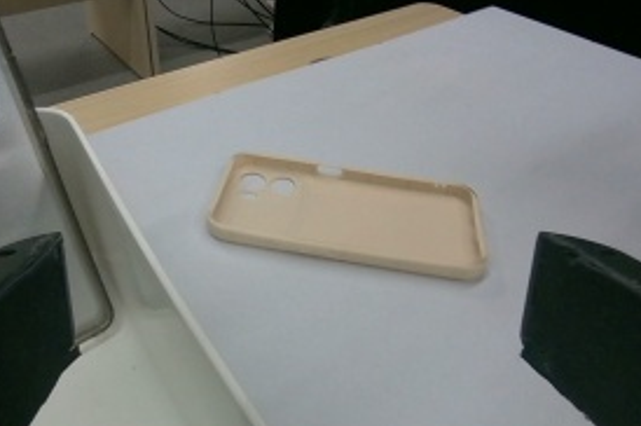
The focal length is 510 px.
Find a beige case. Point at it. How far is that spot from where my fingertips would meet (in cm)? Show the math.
Where the fingertips would meet: pixel (299, 251), depth ≈ 11.4 cm
Beige case: pixel (300, 207), depth ≈ 33.5 cm
Forward = object depth - fingertip depth = 33.5 - 11.4 = 22.1 cm
Right of the fingertips ≈ 1.9 cm
Down from the fingertips ≈ -1.5 cm
Straight-line distance = √(forward² + right² + down²) = √(22.1² + 1.9² + (-1.5)²) = 22.2 cm
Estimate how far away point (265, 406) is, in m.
0.232
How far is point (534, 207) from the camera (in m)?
0.343
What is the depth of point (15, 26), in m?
2.199
